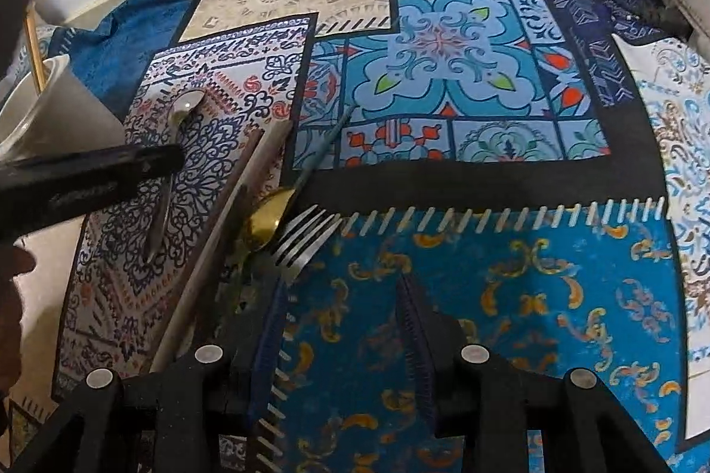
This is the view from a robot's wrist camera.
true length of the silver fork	4 centimetres
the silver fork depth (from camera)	20 centimetres
